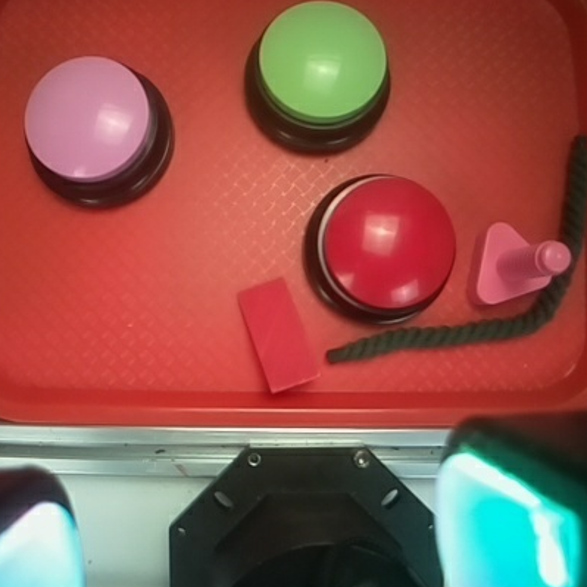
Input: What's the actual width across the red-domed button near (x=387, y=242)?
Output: About 7.3 centimetres
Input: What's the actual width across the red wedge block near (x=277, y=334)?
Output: About 3.1 centimetres
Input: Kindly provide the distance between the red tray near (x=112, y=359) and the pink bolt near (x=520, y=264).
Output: About 24.0 centimetres
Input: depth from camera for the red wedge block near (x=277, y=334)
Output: About 28.3 centimetres
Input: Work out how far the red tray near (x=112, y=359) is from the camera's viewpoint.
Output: About 28.5 centimetres
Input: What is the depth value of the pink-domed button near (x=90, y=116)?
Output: About 25.5 centimetres
